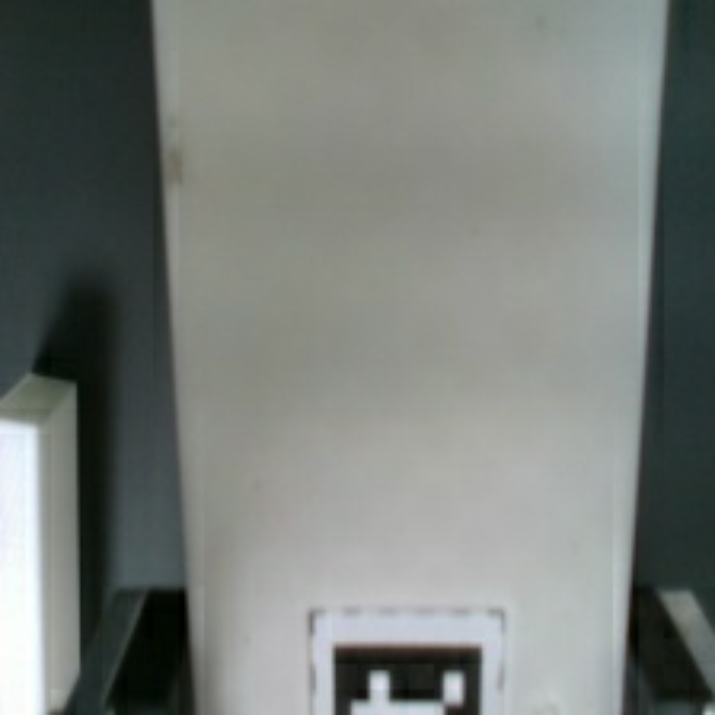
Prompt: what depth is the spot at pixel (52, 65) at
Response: Close to 206 millimetres.

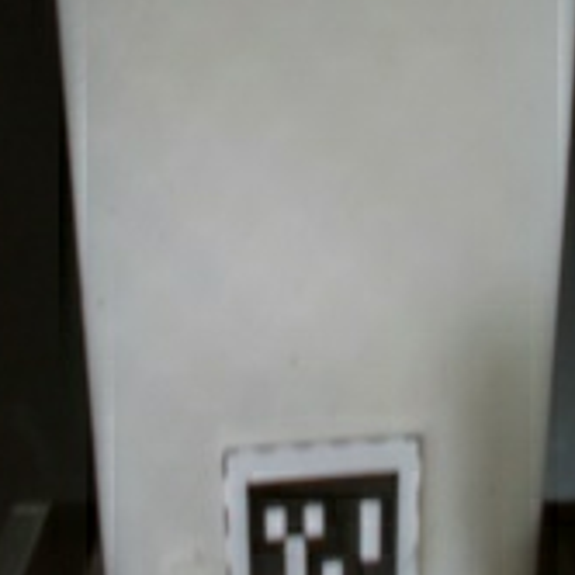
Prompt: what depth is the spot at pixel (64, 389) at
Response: Close to 253 millimetres.

